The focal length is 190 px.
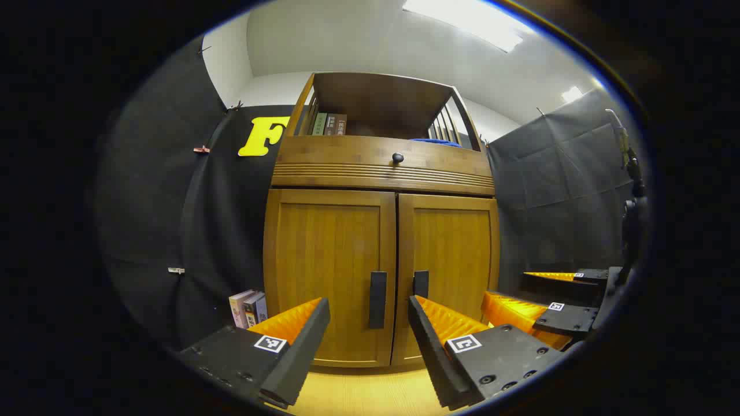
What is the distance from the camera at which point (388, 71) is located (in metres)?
1.417

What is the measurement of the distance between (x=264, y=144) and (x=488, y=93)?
2.492 metres

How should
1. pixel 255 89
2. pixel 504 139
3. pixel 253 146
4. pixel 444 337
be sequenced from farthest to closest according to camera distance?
pixel 255 89 > pixel 253 146 > pixel 504 139 > pixel 444 337

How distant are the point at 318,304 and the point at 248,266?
0.732 metres

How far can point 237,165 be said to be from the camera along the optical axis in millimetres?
760

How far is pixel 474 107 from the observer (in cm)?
165.2

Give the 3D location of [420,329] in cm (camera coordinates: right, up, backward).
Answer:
(3.1, -8.3, -8.8)

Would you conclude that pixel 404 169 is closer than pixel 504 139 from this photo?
Yes

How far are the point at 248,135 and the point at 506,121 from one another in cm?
290.1

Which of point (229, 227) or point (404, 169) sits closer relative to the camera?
point (404, 169)

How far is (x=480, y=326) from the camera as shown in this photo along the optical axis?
2.76 inches

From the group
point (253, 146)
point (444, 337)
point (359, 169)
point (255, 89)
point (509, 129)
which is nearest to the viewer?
point (444, 337)

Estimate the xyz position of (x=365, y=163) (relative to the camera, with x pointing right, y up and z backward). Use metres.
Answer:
(-0.006, 0.096, -0.321)

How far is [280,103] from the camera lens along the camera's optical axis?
101.5cm

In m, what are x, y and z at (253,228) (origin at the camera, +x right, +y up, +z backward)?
(-0.507, -0.089, -0.696)

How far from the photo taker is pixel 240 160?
769 millimetres

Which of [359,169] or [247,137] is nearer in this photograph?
[359,169]

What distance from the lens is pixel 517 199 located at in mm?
337

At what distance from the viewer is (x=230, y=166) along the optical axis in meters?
0.747

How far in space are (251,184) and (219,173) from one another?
9.14 inches

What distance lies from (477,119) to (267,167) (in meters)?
2.079

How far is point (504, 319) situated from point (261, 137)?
1181 millimetres

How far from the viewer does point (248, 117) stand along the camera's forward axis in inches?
34.56
